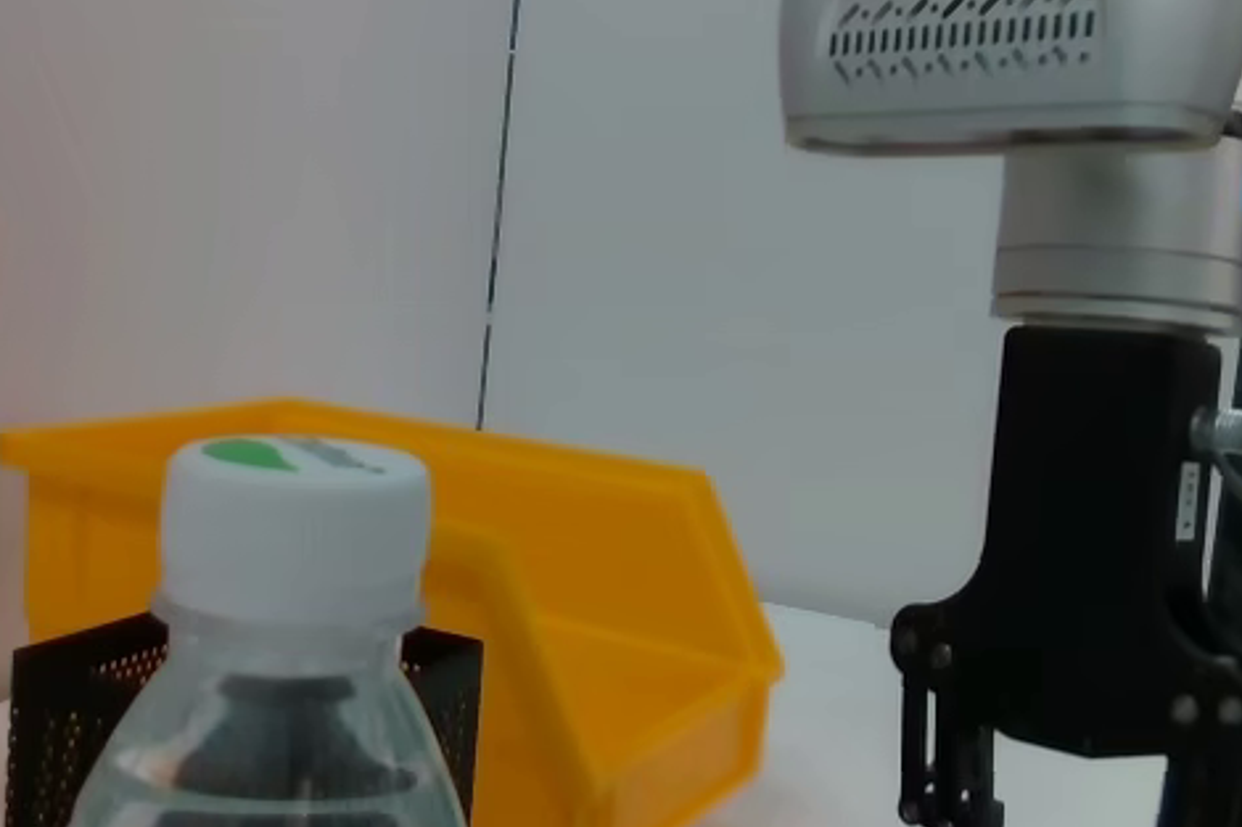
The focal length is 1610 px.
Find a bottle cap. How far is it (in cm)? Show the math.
Position in the image: (289, 532)
Endpoints: (161, 526), (428, 535)
Span in the image = sqrt((428 - 161)^2 + (535 - 526)^2) = 267 px
Actual span: about 3.1 cm
Distance = focal length * actual span / span in the image = 1610 * 3.1 / 267 = 18.7 cm
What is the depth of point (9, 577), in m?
0.612
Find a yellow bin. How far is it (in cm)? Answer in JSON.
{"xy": [595, 566], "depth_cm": 54.5}
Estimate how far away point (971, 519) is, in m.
0.827
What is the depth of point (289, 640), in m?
0.184
